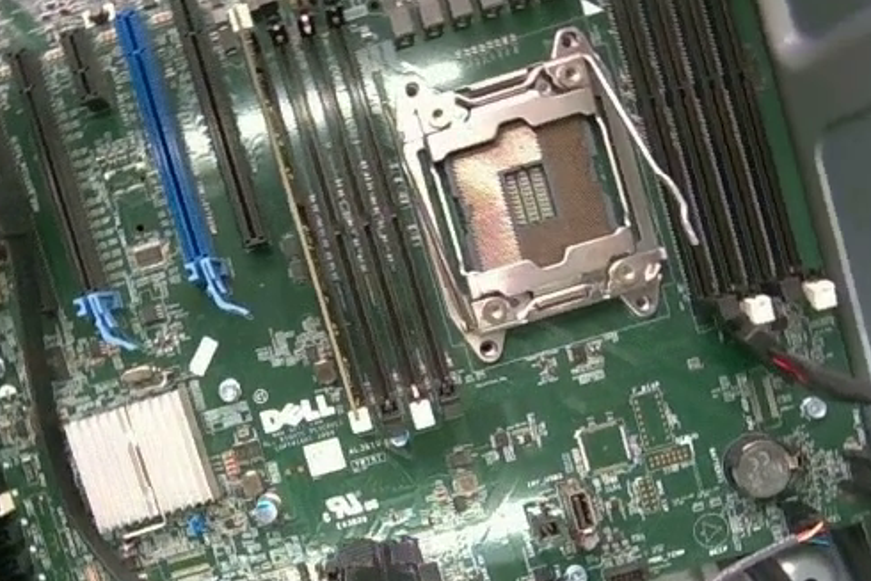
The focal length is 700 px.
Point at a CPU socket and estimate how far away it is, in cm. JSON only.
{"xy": [539, 230], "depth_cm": 24.4}
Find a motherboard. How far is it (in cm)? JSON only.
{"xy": [388, 203], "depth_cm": 24.6}
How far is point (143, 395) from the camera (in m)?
0.258
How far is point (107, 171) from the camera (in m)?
0.254
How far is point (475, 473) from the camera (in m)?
0.253
